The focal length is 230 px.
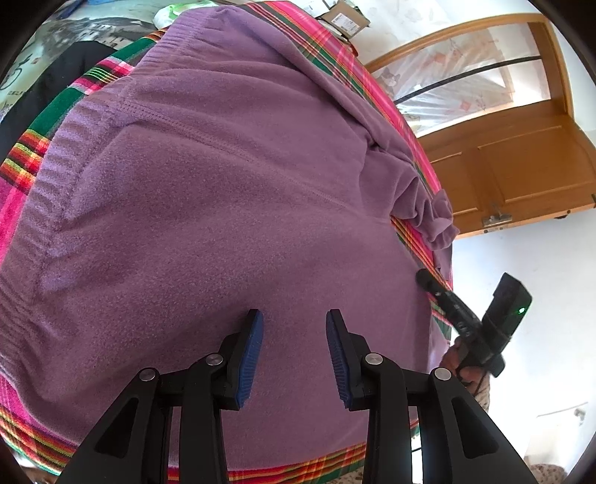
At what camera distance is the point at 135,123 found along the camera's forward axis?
77 millimetres

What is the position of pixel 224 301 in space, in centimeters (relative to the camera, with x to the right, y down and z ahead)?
(-3.5, 2.2, 10.5)

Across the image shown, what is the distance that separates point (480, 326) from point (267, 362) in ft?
0.846

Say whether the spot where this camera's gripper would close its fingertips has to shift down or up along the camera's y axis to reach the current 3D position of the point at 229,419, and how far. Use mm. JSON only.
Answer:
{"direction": "down", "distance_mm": 56}

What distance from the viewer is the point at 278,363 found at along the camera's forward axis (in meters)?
0.127

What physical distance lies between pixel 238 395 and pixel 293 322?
0.245 ft

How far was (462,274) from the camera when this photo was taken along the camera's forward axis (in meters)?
1.146

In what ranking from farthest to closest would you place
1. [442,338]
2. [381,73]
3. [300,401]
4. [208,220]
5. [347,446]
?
[381,73]
[442,338]
[347,446]
[300,401]
[208,220]

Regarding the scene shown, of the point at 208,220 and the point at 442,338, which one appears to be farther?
the point at 442,338

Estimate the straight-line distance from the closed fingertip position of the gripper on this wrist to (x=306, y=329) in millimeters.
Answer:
20

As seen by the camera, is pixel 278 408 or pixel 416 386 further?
pixel 278 408

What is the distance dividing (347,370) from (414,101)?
1.947 meters

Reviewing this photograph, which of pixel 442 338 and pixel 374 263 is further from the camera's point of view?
pixel 442 338

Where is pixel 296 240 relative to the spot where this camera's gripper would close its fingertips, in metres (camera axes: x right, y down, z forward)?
(0.000, -0.044, 0.008)

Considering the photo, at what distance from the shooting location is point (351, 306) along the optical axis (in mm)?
179

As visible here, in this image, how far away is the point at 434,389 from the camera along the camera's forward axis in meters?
0.058

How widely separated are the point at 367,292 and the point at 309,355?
0.272 feet

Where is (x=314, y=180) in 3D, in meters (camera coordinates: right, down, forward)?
(0.013, -0.056, 0.164)

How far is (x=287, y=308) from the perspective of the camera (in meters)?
0.137

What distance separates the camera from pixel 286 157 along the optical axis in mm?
150

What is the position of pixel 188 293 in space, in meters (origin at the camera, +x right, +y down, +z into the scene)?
(-0.046, 0.016, 0.090)

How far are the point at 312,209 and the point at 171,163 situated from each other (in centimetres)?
9.7

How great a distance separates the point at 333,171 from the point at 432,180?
56.0cm

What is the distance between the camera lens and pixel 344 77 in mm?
293

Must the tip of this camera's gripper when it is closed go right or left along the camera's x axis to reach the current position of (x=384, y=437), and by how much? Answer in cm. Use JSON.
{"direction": "right", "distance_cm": 2.3}

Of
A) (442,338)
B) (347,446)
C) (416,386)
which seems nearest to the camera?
(416,386)

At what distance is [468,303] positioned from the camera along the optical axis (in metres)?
1.053
